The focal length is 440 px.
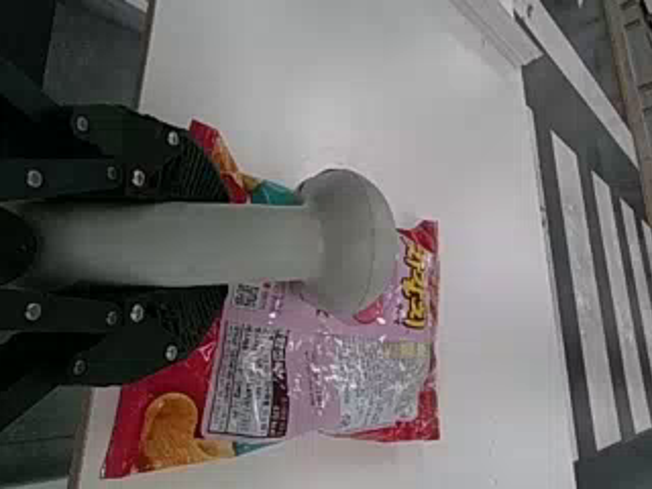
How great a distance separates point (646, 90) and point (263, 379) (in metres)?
7.71

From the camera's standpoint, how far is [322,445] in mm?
306

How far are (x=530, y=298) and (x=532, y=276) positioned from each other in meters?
0.04

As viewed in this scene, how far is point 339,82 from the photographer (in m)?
0.41

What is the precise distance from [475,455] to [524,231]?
32.9 cm

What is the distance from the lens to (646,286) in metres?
4.49

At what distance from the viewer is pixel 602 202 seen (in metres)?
3.87

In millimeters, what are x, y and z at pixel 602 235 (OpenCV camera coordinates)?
(2416, -80, 3651)

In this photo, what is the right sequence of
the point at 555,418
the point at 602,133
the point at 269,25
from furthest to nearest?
the point at 602,133
the point at 555,418
the point at 269,25

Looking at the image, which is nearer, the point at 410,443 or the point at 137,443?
the point at 137,443

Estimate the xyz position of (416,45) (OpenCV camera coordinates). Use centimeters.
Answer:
(10.9, -23.7, 51.7)

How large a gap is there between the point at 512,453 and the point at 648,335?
4.77 m

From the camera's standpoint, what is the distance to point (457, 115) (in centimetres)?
55.0

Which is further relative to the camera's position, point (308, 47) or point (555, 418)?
point (555, 418)

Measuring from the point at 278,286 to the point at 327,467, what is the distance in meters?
0.14

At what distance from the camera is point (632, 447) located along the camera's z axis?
309.3cm

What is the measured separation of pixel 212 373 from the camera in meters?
0.23

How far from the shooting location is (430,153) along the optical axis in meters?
0.49

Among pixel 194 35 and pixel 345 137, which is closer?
pixel 194 35

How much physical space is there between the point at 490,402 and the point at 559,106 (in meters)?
3.76

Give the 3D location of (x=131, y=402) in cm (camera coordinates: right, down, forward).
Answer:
(-8.9, 7.3, 21.3)

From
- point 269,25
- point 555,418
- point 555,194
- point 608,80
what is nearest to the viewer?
point 269,25

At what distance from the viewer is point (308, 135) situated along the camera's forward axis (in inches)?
14.39
